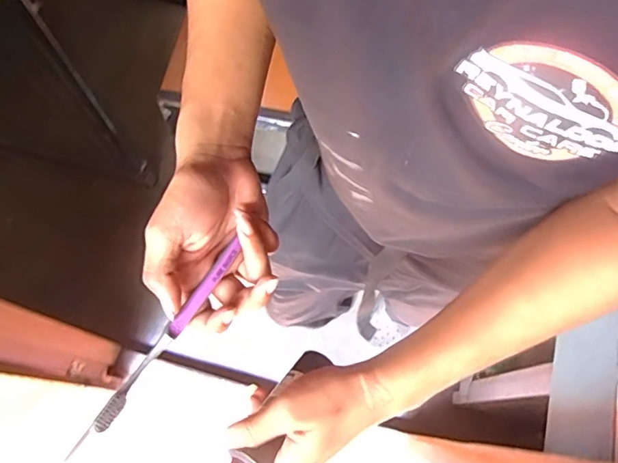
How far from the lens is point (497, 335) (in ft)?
1.173

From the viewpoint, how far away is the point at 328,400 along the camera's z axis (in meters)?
0.358

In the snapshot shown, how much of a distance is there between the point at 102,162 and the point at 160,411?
0.720 m

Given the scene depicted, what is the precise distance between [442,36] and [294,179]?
1.246 ft

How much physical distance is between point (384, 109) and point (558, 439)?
1.674 feet

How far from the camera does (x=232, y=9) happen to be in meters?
0.393

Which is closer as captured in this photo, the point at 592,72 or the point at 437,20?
the point at 592,72

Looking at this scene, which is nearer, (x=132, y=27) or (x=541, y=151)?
(x=541, y=151)

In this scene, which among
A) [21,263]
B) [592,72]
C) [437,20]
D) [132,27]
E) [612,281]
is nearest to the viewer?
[592,72]

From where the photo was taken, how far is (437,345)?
366 millimetres

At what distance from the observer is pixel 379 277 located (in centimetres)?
55.5

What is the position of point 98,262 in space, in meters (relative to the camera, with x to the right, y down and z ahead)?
(-0.601, 0.089, 1.428)

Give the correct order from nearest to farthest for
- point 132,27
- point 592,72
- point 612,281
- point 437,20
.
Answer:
point 592,72 → point 437,20 → point 612,281 → point 132,27

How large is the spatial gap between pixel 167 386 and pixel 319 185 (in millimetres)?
906

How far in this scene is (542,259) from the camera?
357mm

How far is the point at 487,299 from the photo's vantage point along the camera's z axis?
36.5cm

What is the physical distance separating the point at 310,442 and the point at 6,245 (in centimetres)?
127.2

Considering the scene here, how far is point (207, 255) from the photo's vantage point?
1.235 ft

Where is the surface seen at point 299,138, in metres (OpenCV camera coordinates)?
(-0.011, -0.110, 0.595)

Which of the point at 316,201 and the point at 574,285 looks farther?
the point at 316,201

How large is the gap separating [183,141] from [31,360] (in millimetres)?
725

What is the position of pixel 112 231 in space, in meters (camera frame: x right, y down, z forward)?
(-0.577, -0.001, 1.473)

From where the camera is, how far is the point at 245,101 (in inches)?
15.75
